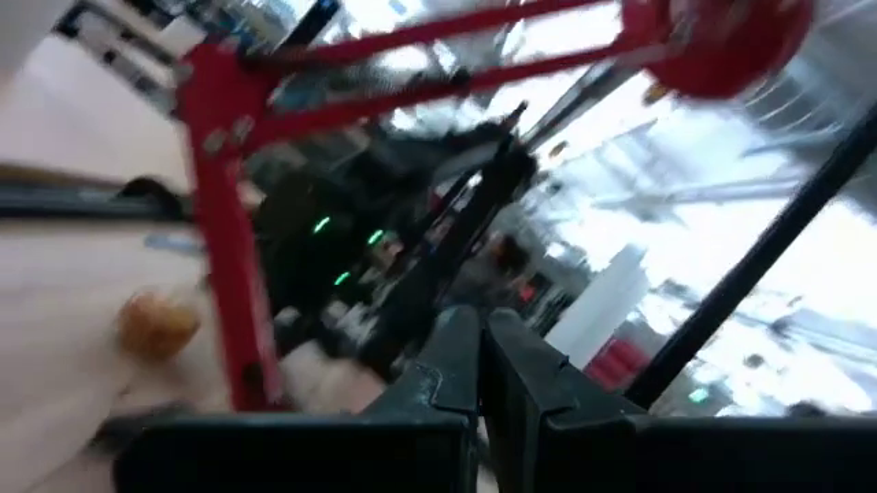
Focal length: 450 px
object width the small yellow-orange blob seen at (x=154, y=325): 2 in
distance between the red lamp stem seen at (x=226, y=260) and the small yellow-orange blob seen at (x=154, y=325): 8 in
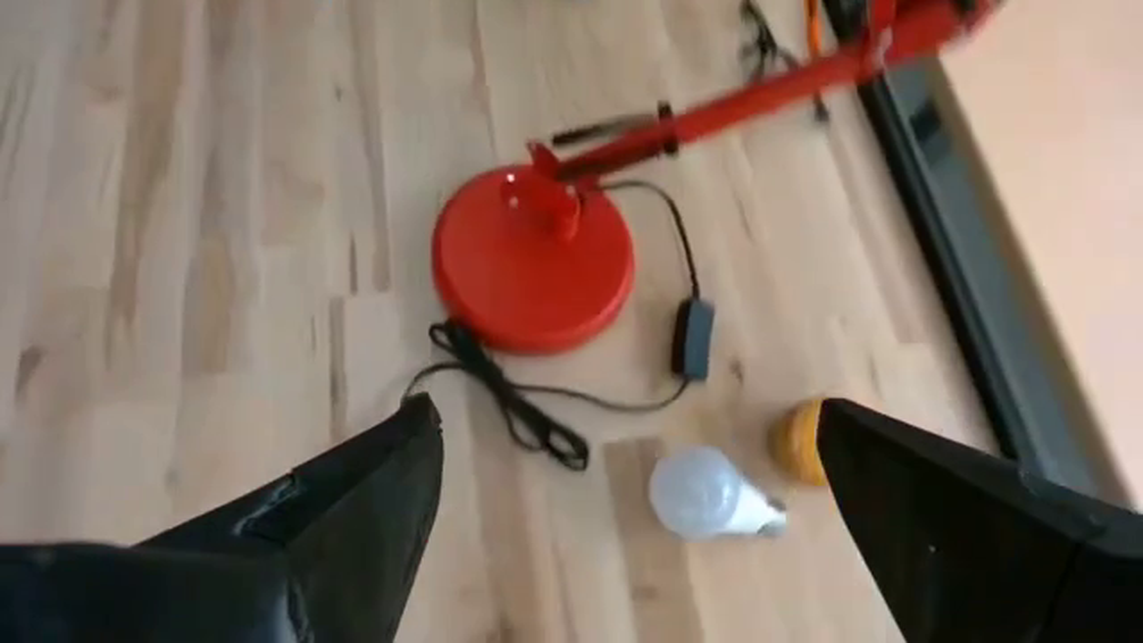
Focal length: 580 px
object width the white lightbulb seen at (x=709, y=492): 3 in
